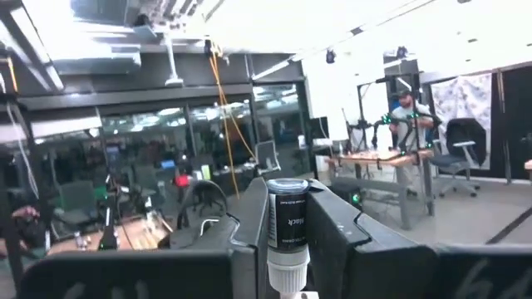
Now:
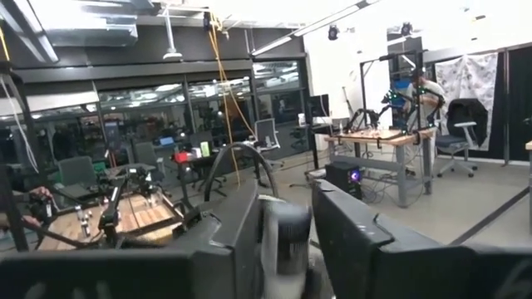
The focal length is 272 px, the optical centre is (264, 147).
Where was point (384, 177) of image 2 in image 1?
[386, 198]
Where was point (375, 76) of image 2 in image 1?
[372, 98]
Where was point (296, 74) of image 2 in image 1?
[295, 96]
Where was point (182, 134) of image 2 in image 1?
[183, 157]
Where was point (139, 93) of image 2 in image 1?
[141, 117]
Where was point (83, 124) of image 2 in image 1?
[86, 149]
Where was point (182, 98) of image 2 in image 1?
[183, 121]
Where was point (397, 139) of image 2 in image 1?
[396, 160]
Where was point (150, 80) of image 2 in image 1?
[153, 104]
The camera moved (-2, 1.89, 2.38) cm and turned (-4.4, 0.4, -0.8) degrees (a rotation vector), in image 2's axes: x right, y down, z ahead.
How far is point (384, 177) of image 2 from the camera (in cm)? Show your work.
Match in image 1: (386, 198)
Lens distortion: small
Corrected for the turn = (386, 198) rotated by (4.4, -0.4, 0.8) degrees = (382, 178)
Shift in x = 382 - 384 = -2 px, too small to triangulate
Estimated depth ≈ 362.3 cm
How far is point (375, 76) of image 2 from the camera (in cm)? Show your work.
Match in image 1: (372, 98)
Lens distortion: small
Corrected for the turn = (372, 98) rotated by (4.4, -0.4, 0.8) degrees = (372, 78)
Shift in x = 372 - 375 = -3 px, too small to triangulate
Estimated depth ≈ 377.1 cm
